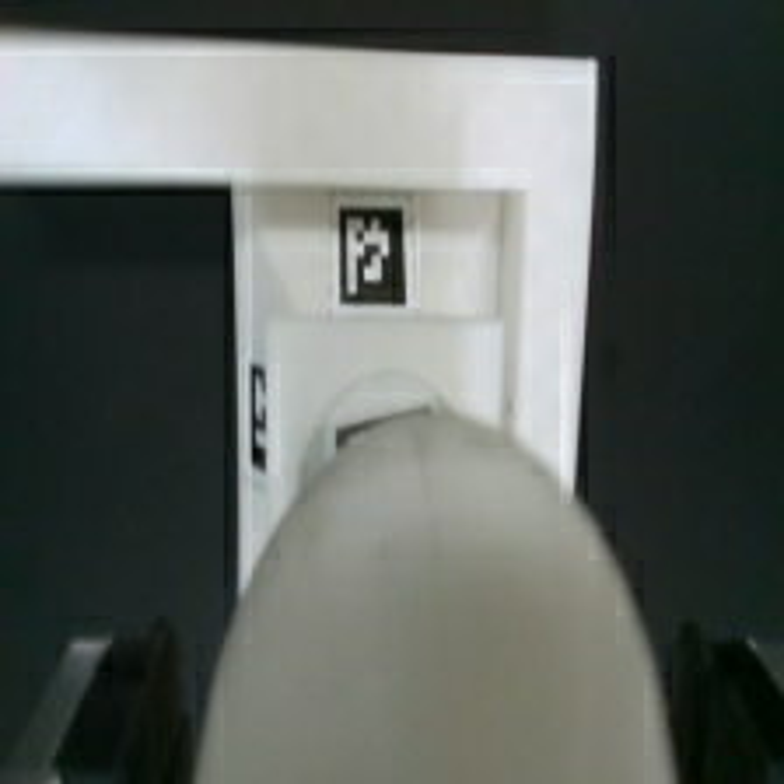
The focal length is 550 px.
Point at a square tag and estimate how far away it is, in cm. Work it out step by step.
Pixel: (372, 264)
Endpoints: (334, 255), (411, 255)
Apparent size = 411 - 334 = 77 px
Physical size ≈ 2.4 cm
Depth = focal length × physical size / apparent size = 550 × 2.4 / 77 = 17.1 cm
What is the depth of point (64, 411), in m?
0.182
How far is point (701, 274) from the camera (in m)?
0.199
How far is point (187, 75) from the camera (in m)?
0.145
